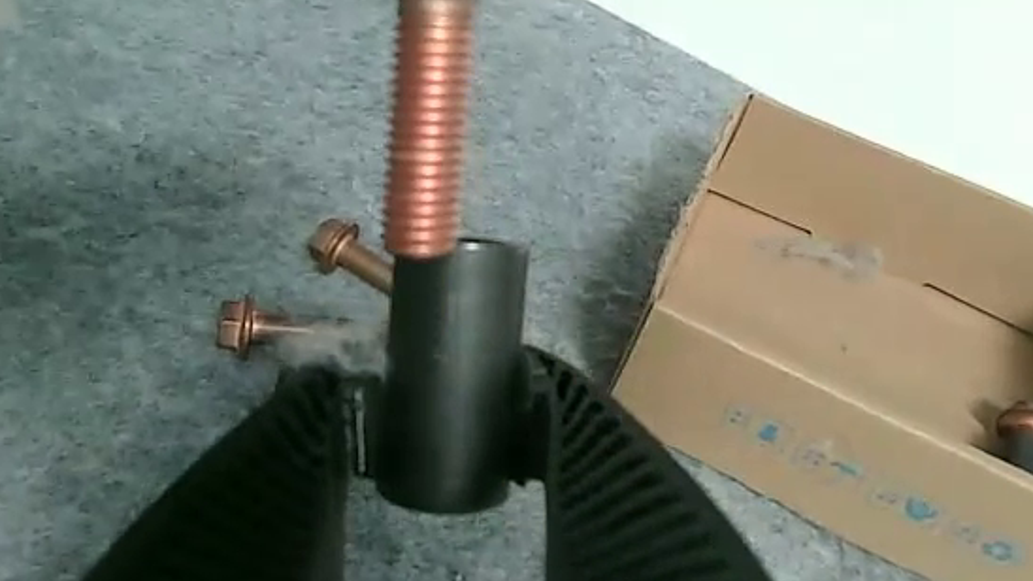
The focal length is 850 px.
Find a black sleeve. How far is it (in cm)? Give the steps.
Position in the image: (455, 376)
Endpoints: (440, 514), (451, 254)
Size in pixels = √((451 - 440)² + (514 - 254)²) = 260 px
Physical size ≈ 3.2 cm
Distance from the camera = focal length × physical size / size in pixels = 850 × 3.2 / 260 = 10.5 cm
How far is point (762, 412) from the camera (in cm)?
24.5
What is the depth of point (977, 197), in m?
0.338
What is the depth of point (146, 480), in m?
0.221
